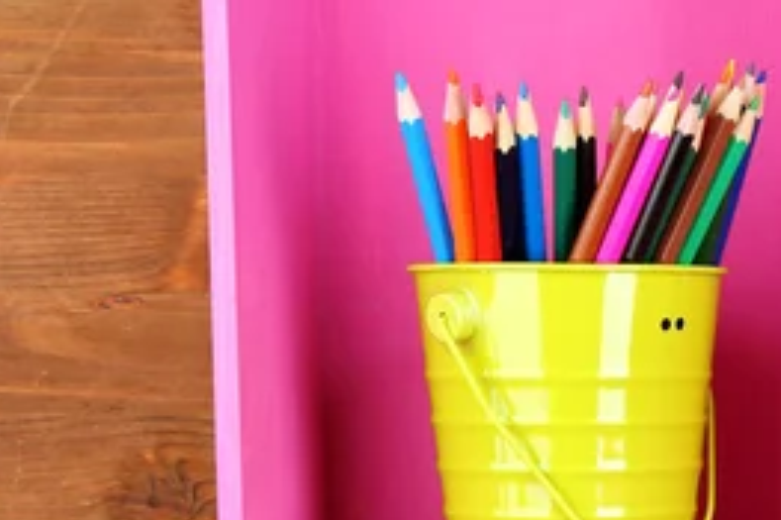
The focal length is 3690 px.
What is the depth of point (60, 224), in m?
1.227
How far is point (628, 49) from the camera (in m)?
1.205
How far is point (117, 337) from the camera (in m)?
1.230
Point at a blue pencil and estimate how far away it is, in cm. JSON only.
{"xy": [737, 185], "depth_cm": 112.3}
